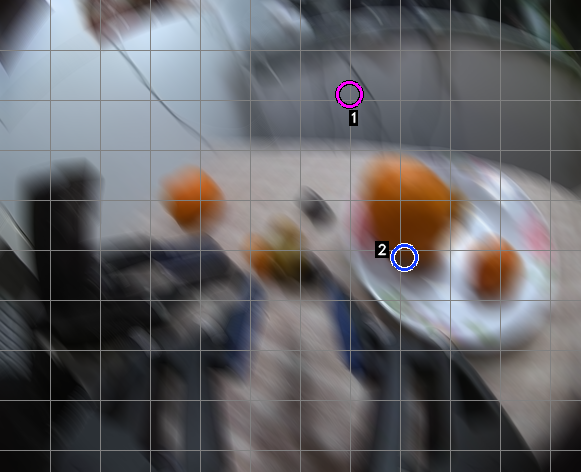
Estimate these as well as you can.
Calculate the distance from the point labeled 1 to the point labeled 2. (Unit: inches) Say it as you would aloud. sixteen inches
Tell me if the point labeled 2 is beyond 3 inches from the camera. yes
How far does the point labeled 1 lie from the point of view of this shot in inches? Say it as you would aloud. sixteen inches
